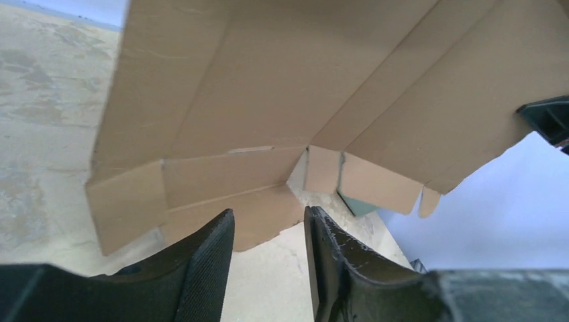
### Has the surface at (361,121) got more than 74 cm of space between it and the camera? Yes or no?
no

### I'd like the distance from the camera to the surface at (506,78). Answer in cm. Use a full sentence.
The distance between the lens and the surface at (506,78) is 32.4 cm.

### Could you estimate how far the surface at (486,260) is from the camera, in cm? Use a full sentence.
The surface at (486,260) is at a depth of 77.0 cm.

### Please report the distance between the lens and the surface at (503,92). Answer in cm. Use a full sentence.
The depth of the surface at (503,92) is 34.0 cm.

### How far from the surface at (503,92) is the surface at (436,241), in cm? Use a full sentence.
The distance separating the surface at (436,241) and the surface at (503,92) is roughly 60.0 cm.

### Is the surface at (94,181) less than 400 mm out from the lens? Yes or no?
yes

